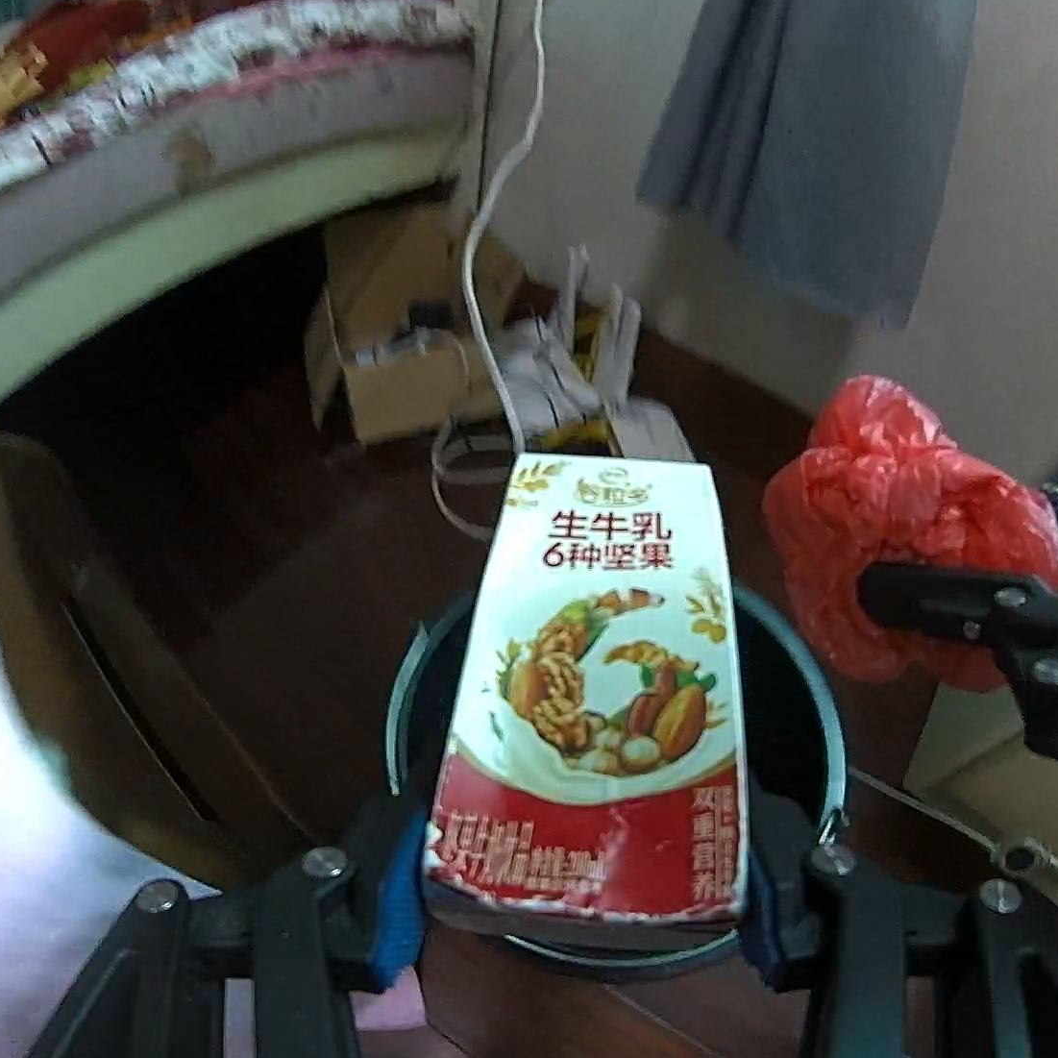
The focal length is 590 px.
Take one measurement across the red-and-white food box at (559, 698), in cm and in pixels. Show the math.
Physical span: about 5.0 cm
Opposite edges: (458, 691), (740, 711)
Apparent span = sqrt((740 - 458)^2 + (711 - 691)^2) = 283 px
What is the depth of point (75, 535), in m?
0.44
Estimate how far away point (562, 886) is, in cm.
8.0
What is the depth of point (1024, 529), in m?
0.11
